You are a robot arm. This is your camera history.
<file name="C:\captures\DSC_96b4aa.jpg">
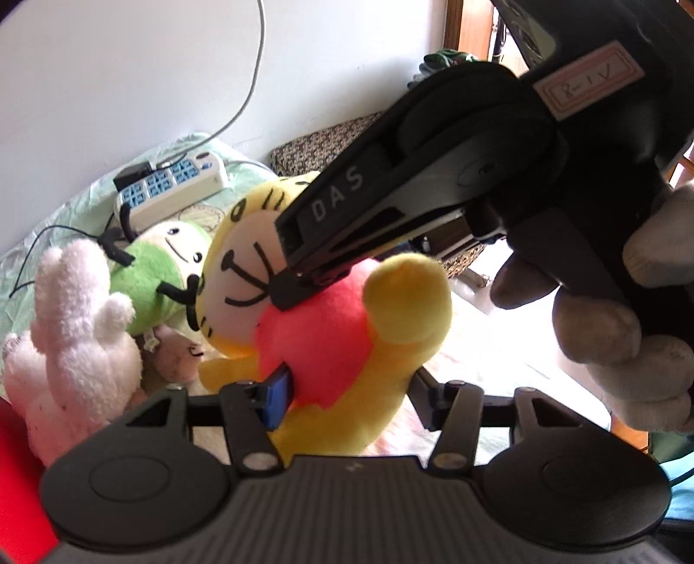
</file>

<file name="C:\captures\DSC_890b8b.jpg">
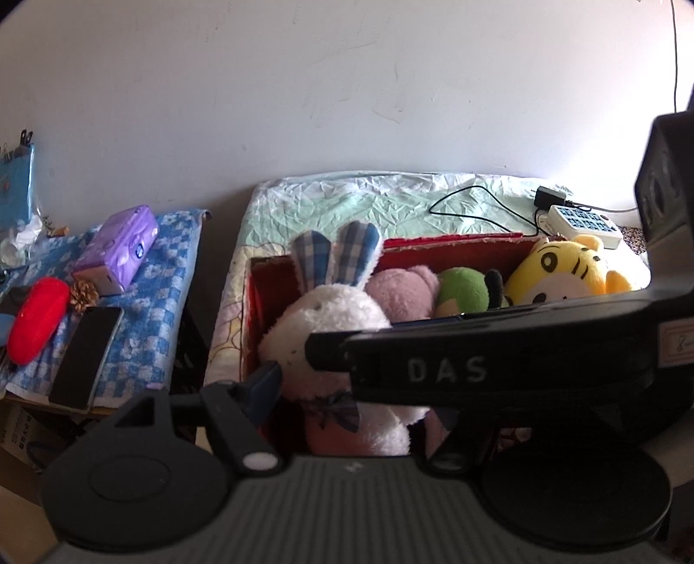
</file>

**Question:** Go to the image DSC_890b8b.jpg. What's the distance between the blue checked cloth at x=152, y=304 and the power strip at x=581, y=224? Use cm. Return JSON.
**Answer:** {"value_cm": 74.7}

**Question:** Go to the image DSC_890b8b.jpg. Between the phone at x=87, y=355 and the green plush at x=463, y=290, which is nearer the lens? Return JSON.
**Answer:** {"value": "green plush"}

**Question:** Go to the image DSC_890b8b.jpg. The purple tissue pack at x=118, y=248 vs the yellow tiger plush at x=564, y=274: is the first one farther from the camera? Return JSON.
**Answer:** {"value": true}

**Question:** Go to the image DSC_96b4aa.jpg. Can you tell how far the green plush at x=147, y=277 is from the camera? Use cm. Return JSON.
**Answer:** {"value_cm": 20.5}

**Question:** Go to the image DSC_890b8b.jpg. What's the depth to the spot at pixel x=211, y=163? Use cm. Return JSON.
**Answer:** {"value_cm": 59.0}

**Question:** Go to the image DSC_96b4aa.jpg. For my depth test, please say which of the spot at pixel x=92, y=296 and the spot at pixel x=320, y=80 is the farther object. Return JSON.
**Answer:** {"value": "spot at pixel x=320, y=80"}

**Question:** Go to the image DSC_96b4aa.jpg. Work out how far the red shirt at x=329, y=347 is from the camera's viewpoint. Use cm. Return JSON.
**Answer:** {"value_cm": 12.4}

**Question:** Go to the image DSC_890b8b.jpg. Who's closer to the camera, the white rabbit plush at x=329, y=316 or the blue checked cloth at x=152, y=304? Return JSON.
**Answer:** {"value": "white rabbit plush"}

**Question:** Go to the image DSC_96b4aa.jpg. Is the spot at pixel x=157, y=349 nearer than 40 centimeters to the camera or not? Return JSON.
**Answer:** {"value": true}

